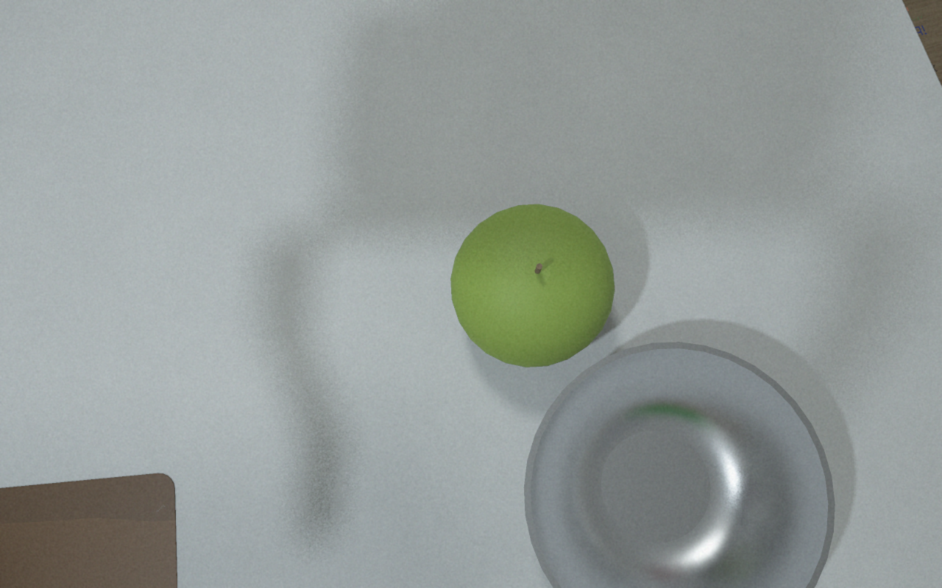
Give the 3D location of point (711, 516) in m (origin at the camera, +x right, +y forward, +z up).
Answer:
(0.118, 0.345, -0.109)

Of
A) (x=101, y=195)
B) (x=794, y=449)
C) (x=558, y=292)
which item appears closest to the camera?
(x=558, y=292)

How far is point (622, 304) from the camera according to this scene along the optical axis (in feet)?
1.207

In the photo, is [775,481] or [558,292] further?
[775,481]

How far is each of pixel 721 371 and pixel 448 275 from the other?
0.469ft

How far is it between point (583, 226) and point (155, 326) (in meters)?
0.227

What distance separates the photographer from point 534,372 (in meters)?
0.363

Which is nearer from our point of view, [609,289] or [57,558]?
[609,289]

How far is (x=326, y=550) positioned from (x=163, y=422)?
10.6 centimetres

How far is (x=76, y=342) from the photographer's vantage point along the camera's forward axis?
0.369 m

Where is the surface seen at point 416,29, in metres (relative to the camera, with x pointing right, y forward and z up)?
(-0.031, 0.395, 0.149)

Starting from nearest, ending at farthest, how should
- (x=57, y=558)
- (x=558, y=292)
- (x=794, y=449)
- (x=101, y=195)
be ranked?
(x=558, y=292) < (x=794, y=449) < (x=57, y=558) < (x=101, y=195)

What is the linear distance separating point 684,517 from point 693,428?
43 millimetres

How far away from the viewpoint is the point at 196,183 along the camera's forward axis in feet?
1.255

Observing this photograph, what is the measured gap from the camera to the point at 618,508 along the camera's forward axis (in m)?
0.347

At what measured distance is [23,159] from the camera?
0.386 meters

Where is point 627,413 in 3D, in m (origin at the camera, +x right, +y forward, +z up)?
(0.078, 0.352, -0.060)

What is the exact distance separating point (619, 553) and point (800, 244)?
18.5cm

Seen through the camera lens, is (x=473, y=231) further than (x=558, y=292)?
Yes

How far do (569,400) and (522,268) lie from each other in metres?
0.069

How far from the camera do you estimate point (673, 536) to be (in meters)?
0.345

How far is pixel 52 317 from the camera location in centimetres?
37.2

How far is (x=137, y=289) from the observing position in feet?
1.225
